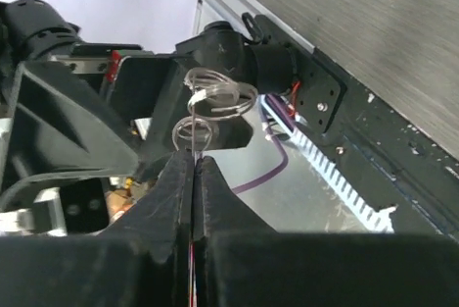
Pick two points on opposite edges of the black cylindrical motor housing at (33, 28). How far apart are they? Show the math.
Actual span ≈ 3.9 cm
Edge pixels: (8, 35), (65, 21)
Apparent span = √((65 - 8)² + (35 - 21)²) = 59 px
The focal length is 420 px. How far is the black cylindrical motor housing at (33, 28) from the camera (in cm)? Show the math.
Distance from the camera = focal length × actual span / apparent span = 420 × 3.9 / 59 = 27.8 cm
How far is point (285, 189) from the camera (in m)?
0.58
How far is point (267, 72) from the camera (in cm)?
49.6
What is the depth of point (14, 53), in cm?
28.7
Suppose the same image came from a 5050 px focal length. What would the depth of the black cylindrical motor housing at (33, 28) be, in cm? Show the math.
Distance from the camera = focal length × actual span / apparent span = 5050 × 3.9 / 59 = 333.8 cm
